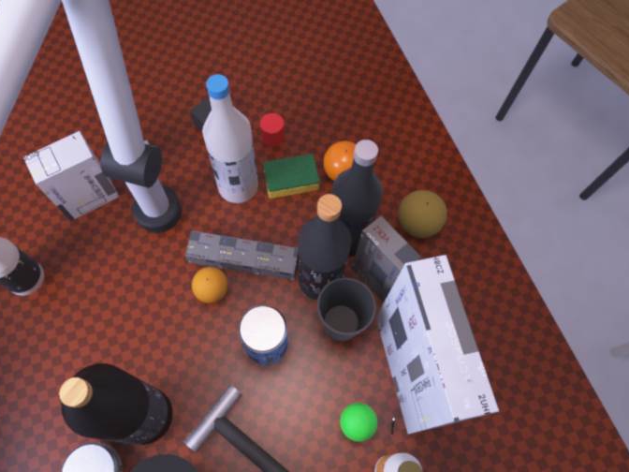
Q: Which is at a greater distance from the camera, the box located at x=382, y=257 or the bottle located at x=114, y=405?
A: The box
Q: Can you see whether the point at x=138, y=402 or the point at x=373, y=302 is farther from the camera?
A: The point at x=373, y=302
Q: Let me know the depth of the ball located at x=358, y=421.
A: 32.7 in
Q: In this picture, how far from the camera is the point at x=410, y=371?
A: 30.8 in
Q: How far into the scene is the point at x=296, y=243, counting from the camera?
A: 39.2 in
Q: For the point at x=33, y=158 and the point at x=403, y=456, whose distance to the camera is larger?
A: The point at x=33, y=158
